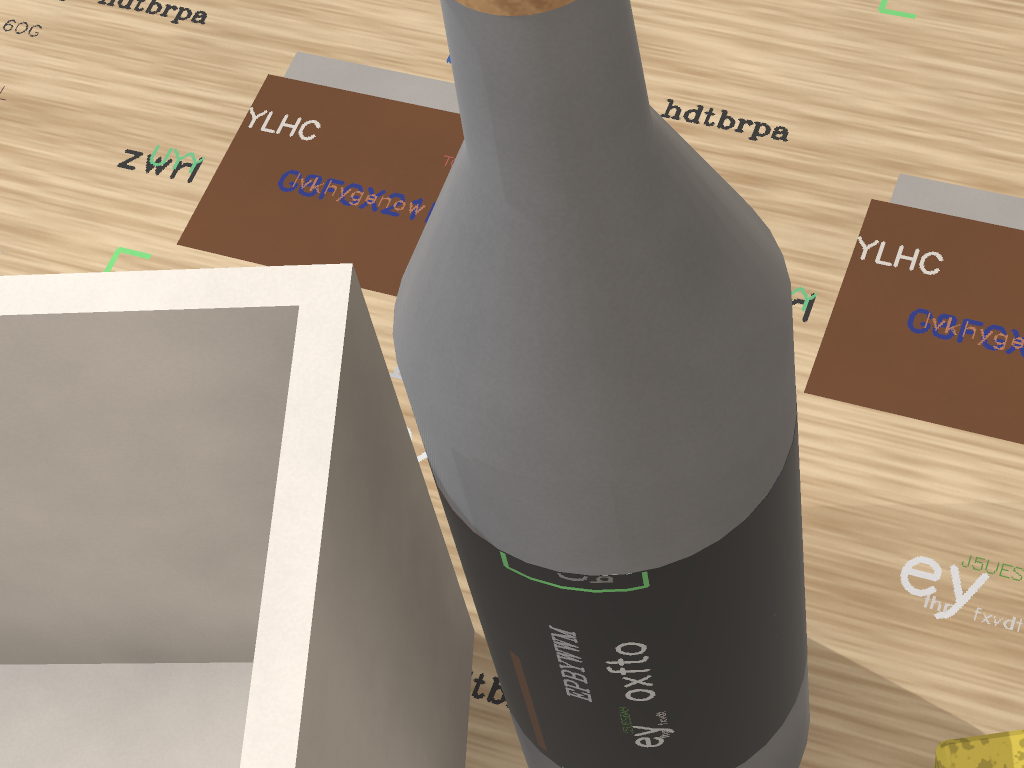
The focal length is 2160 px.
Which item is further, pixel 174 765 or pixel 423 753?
pixel 174 765

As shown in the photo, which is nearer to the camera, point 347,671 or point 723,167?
point 347,671

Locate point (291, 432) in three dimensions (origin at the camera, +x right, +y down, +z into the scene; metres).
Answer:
(-0.043, 0.009, 0.422)

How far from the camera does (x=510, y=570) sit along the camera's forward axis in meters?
0.430

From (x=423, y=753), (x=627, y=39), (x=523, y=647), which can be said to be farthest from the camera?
(x=423, y=753)

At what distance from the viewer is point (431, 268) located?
0.387 meters

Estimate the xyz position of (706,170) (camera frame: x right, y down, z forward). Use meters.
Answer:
(0.035, -0.038, 0.385)

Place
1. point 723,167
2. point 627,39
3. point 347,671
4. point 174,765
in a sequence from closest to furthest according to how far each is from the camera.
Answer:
point 627,39 < point 347,671 < point 174,765 < point 723,167

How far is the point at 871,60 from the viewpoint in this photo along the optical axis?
673 millimetres

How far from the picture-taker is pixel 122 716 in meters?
0.581

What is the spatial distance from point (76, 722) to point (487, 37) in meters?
0.314

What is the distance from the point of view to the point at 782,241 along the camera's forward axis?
0.640 m

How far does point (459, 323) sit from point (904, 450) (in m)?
0.247

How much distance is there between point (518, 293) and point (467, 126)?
3.2cm

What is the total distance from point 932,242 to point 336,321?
25.5 cm

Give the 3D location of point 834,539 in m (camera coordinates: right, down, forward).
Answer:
(0.087, 0.042, 0.584)

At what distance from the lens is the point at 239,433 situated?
0.482m

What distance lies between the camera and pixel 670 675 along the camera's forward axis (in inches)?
18.01

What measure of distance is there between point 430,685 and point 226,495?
0.067 metres

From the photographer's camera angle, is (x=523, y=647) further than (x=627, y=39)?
Yes

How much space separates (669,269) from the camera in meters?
0.370

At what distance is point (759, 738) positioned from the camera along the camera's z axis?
0.506 meters

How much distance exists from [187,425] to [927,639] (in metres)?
0.208
